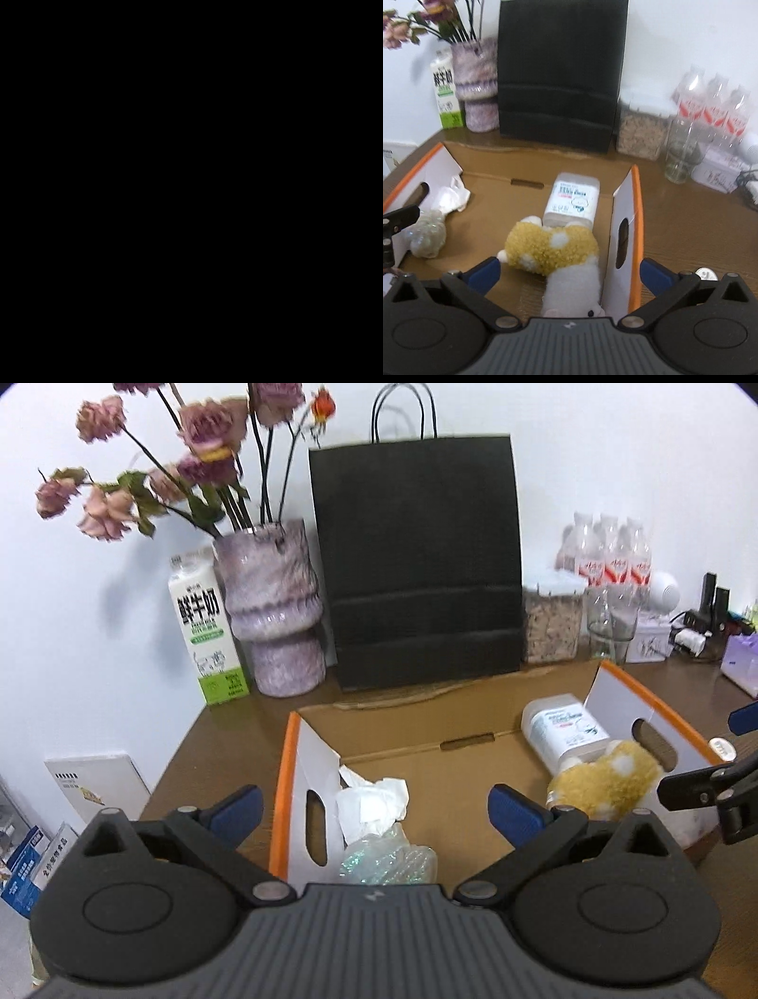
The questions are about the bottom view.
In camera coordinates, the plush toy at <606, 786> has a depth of 21.0 cm.
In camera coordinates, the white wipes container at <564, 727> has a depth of 28.5 cm.
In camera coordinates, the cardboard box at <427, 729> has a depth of 34.5 cm.
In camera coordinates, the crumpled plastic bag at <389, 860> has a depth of 19.7 cm.
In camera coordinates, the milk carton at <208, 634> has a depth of 46.1 cm.
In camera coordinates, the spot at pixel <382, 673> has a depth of 47.5 cm.
